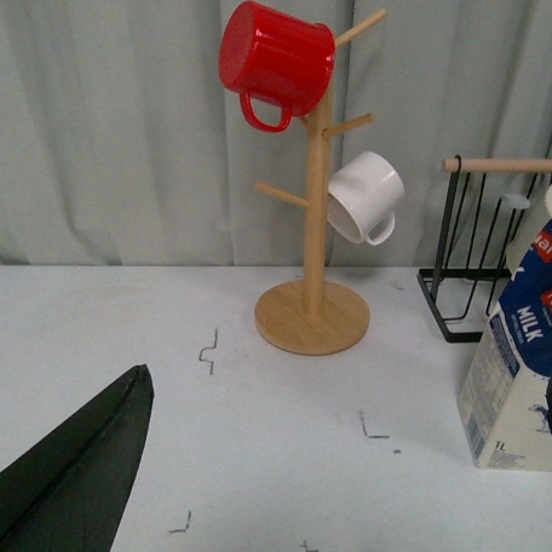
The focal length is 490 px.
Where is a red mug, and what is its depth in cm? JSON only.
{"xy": [276, 56], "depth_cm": 35.6}
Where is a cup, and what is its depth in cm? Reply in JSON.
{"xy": [364, 189], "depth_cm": 46.7}
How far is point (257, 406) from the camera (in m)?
0.433
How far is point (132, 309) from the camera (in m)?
0.561
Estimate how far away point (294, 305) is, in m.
0.545
